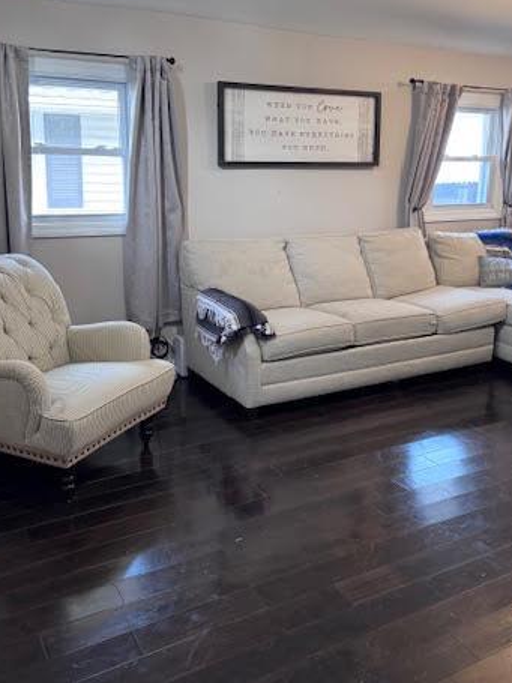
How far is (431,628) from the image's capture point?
200 centimetres

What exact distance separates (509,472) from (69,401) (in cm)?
200

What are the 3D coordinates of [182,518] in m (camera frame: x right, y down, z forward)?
(-0.29, 0.70, 2.61)

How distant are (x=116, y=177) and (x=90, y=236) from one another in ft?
1.31

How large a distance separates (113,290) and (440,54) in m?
3.15

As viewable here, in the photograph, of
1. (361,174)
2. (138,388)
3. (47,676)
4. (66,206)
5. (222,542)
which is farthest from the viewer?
(361,174)

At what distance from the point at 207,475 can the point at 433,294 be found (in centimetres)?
225

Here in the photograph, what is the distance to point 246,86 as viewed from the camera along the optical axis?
4121mm

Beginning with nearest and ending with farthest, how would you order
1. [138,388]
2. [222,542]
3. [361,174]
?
[222,542] → [138,388] → [361,174]

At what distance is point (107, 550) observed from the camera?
2420 mm

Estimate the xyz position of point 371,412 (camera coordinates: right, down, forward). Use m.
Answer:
(0.67, 0.40, 3.68)

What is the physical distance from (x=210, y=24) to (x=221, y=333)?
203 cm

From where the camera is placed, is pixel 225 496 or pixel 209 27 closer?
pixel 225 496

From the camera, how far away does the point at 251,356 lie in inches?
136

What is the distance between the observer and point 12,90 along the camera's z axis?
11.3 feet

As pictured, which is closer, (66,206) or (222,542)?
(222,542)

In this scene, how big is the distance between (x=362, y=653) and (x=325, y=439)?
149 cm

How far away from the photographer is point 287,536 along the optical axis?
2485 mm

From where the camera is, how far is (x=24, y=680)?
1844mm

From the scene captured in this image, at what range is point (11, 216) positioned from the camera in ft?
11.6

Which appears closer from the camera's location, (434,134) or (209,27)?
(209,27)

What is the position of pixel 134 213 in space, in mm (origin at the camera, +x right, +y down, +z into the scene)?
(-750, -793, 3947)

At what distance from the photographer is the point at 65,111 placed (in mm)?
3767
